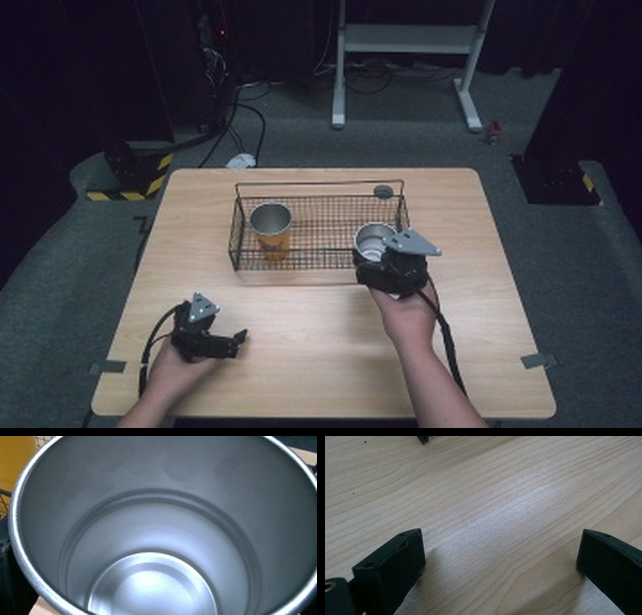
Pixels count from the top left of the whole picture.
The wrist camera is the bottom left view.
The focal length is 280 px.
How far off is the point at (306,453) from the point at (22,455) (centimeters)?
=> 37.2 cm.
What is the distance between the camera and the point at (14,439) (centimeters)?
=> 21.8 cm.
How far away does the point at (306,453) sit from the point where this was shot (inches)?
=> 15.9 in.
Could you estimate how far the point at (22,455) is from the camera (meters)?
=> 0.236 m.
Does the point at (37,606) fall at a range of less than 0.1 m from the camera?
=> No.
